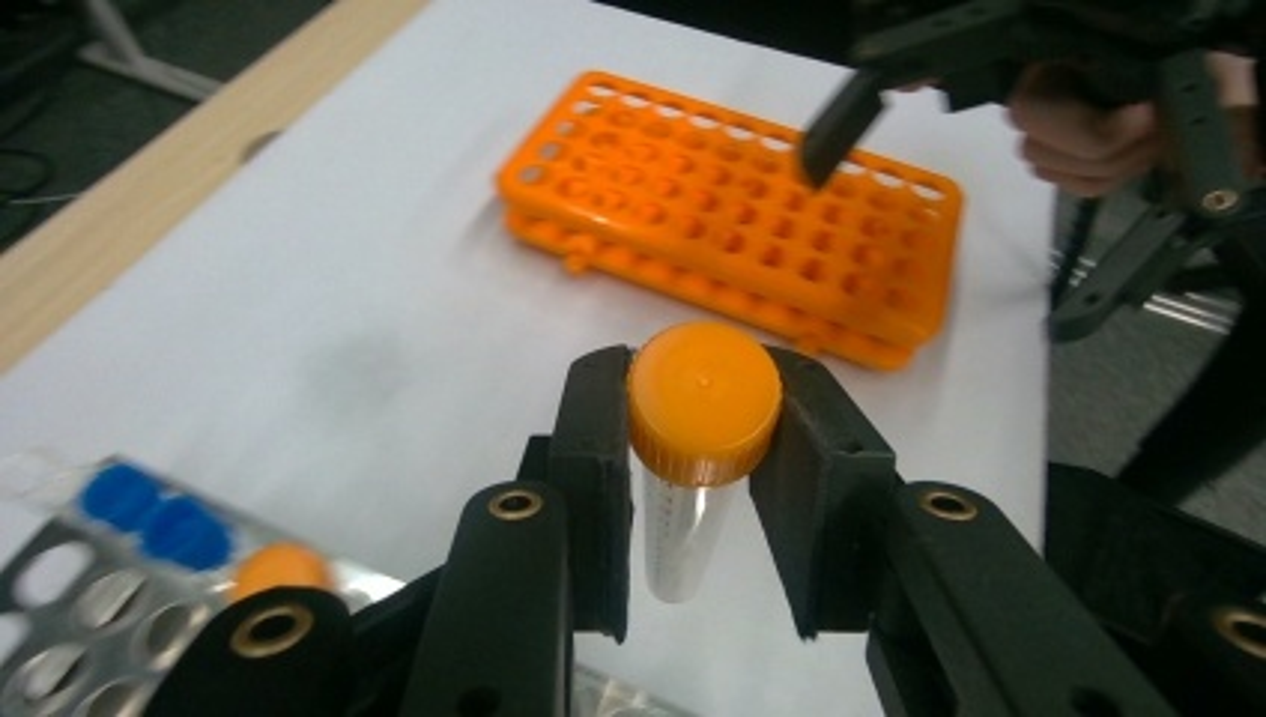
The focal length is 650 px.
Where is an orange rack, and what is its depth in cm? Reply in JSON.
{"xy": [733, 210], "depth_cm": 35.1}
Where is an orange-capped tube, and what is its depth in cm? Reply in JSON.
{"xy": [700, 449], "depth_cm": 8.8}
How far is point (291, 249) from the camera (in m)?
0.379
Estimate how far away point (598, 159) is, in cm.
36.7
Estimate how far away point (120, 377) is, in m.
0.326
